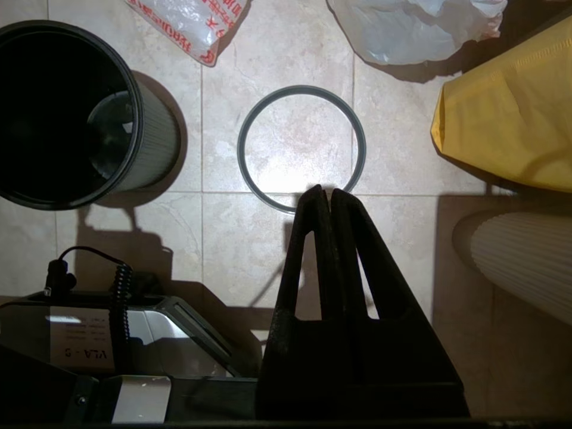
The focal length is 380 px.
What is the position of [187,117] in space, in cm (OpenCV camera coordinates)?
(-19.7, -19.5, 78.0)

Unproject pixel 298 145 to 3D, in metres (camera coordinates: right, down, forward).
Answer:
(0.024, -0.138, 0.774)

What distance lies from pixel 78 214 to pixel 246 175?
359 millimetres

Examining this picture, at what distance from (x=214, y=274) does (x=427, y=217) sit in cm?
45.4

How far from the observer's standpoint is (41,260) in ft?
2.687

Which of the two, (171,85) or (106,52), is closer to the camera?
(106,52)

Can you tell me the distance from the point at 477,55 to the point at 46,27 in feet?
2.426

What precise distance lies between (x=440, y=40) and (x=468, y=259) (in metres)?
0.410

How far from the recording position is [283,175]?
0.780 metres

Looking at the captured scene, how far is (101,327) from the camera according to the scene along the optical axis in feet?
1.822

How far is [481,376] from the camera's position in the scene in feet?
2.624

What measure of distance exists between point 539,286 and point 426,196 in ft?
1.001

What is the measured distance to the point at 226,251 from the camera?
79.5 centimetres

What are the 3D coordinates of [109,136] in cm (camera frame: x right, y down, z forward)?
(-35.6, -15.8, 78.4)

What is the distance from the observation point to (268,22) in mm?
757

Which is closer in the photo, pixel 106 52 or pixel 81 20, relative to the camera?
pixel 106 52

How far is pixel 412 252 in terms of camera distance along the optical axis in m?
0.783

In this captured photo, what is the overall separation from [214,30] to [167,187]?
0.314 meters

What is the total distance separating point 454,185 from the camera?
77.2cm

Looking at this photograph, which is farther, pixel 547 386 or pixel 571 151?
pixel 547 386

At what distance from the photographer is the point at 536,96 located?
0.488 meters
